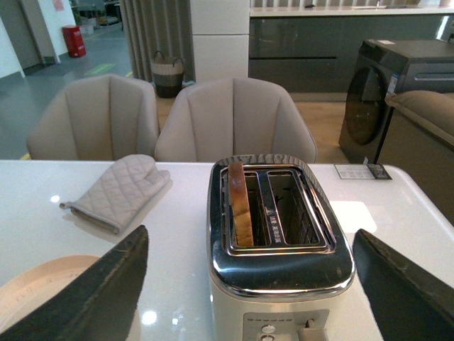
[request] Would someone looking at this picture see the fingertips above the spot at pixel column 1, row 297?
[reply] Yes.
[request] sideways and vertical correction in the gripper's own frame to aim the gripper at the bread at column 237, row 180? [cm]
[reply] Shift 0.3 centimetres right and 10.6 centimetres down.
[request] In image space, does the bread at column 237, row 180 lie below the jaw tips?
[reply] No.
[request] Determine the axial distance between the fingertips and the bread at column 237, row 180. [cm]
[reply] Around 21.2 centimetres to go.
